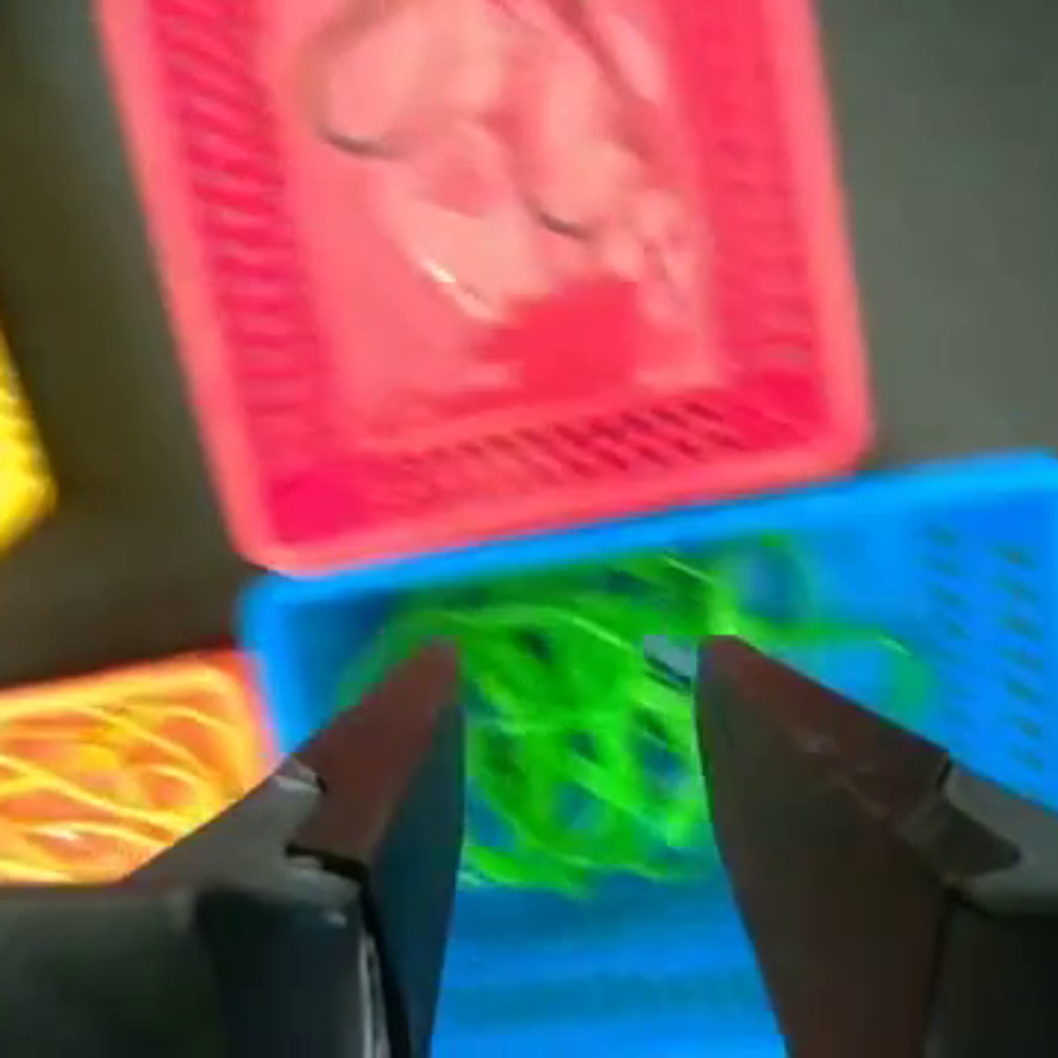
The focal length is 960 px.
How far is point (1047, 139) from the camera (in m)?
0.21
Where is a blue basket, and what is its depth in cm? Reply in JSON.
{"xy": [953, 548], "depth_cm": 20.5}
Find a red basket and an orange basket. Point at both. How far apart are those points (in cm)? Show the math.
Red basket: pixel (495, 204), depth ≈ 21.7 cm
Orange basket: pixel (39, 783), depth ≈ 24.7 cm
Gap in the image plane ≈ 18.3 cm
Depth gap = 24.7 − 21.7 = 3.0 cm
Total distance = √(gap in the image plane² + depth gap²) = √(18.3² + 3.0²) = 18.5 cm
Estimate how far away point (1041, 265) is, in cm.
21.3
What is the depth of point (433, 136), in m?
0.22
